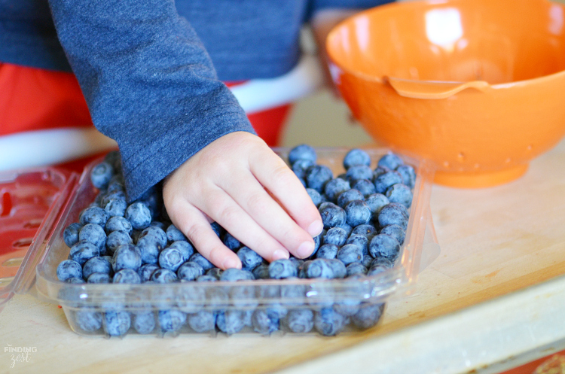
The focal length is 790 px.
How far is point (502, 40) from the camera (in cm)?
57.0
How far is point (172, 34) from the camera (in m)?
0.44
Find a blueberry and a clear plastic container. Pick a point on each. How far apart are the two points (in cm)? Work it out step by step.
Blueberry: pixel (236, 275), depth: about 37.1 cm
Clear plastic container: pixel (241, 295), depth: about 35.8 cm
Gap in the image plane: about 0.8 cm
Depth gap = 37.1 - 35.8 = 1.3 cm
Total distance = sqrt(gap in the image plane^2 + depth gap^2) = sqrt(0.8^2 + 1.3^2) = 1.5 cm
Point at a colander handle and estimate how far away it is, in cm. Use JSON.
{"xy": [432, 87], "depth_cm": 44.4}
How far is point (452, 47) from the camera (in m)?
0.58
